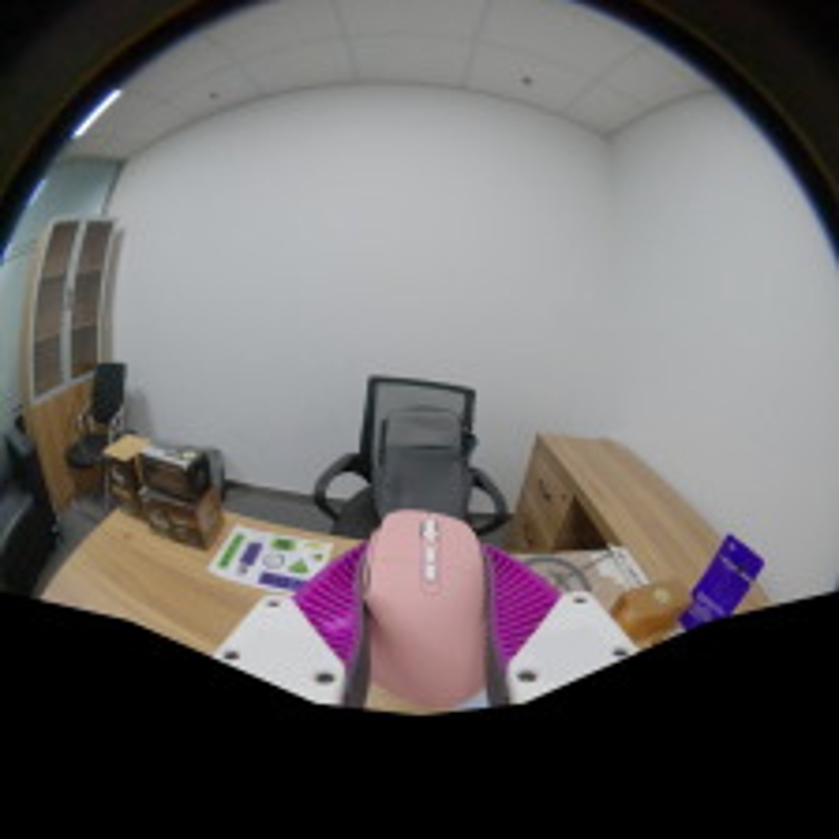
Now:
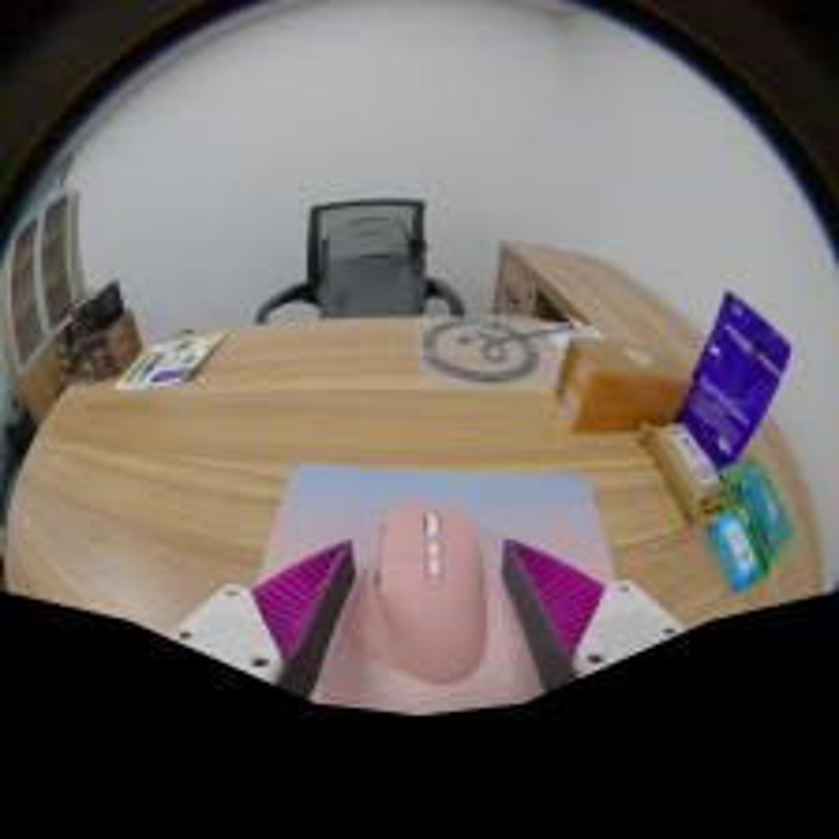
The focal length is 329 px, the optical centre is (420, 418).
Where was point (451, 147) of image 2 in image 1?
[497, 325]
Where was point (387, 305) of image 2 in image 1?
[438, 496]
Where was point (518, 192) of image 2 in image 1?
[550, 374]
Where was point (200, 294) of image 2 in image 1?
[233, 417]
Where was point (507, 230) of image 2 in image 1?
[535, 410]
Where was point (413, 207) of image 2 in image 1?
[464, 395]
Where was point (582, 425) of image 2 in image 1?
hidden
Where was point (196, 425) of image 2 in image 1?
hidden
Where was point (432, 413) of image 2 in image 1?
hidden
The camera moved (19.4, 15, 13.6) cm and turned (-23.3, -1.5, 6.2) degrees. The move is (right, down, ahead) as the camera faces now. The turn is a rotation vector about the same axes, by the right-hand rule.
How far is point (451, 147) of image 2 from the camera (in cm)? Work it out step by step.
Same point in image 1: (497, 325)
Lens distortion: too large to triangulate
Depth ≈ 109.5 cm
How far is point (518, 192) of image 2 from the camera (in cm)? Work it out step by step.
Same point in image 1: (550, 374)
Lens distortion: too large to triangulate
Depth ≈ 124.1 cm
